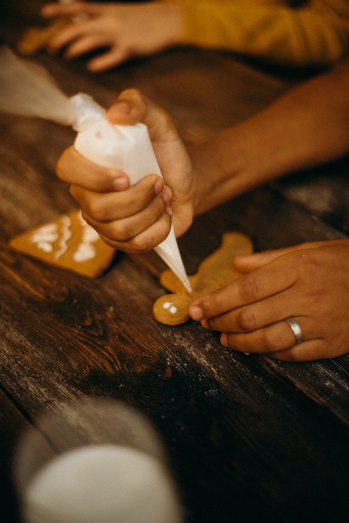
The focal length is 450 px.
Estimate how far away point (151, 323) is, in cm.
29.4
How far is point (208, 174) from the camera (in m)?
0.34
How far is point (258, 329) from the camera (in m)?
0.27
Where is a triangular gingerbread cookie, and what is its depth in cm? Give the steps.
Position in the image: (67, 245)
Opposite edges: (16, 236), (113, 255)
Apparent size = √((113 − 16)² + (255 − 236)²) = 99 px
Real size ≈ 7.5 cm
Distance from the camera = focal length × real size / apparent size = 450 × 7.5 / 99 = 34.1 cm
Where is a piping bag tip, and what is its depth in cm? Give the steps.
Position in the image: (173, 258)
Opposite edges: (165, 239), (188, 292)
Apparent size = √((188 − 165)² + (292 − 239)²) = 58 px
Real size ≈ 3.8 cm
Distance from the camera = focal length × real size / apparent size = 450 × 3.8 / 58 = 29.5 cm
